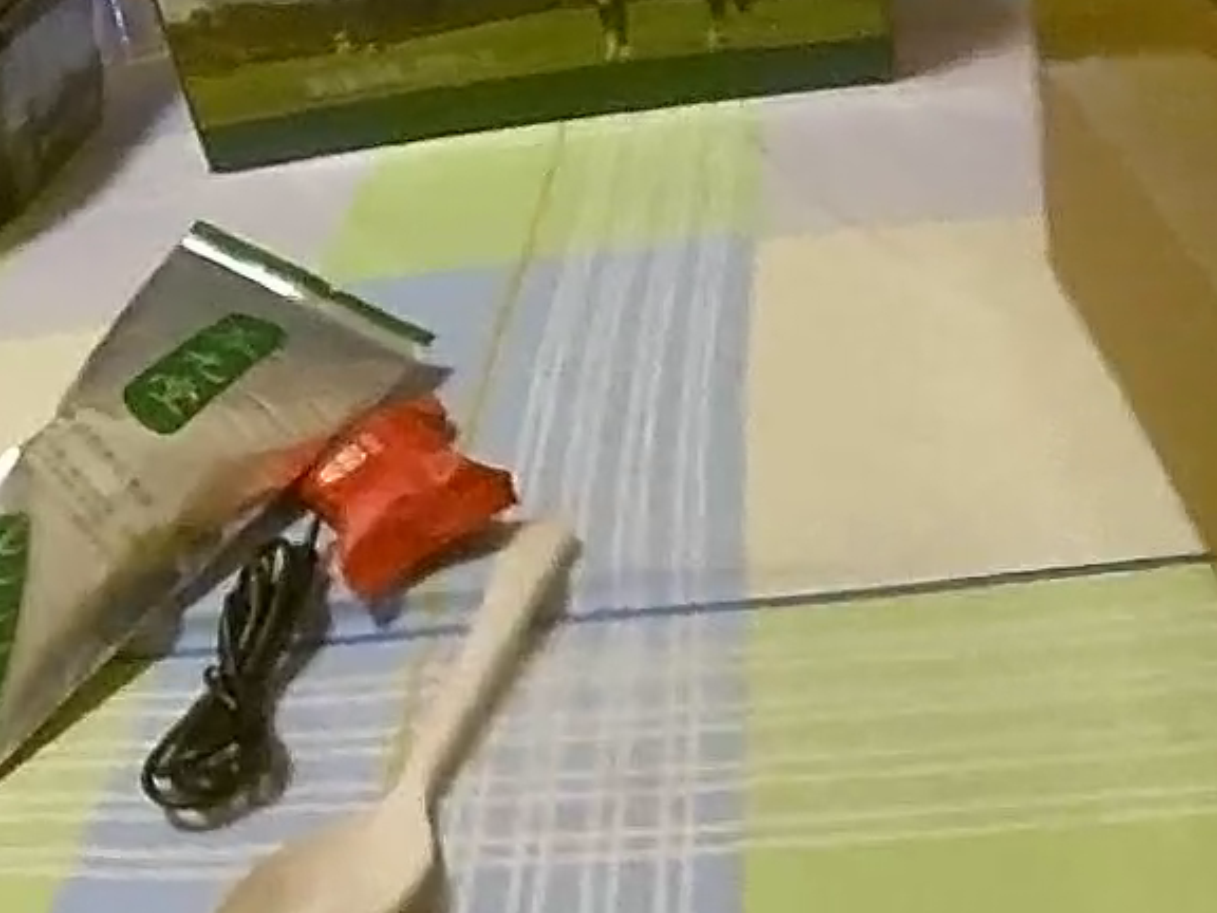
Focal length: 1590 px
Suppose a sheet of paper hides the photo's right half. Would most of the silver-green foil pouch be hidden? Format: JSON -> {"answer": "no"}
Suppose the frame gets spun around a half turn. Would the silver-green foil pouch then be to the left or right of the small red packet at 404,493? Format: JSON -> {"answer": "right"}
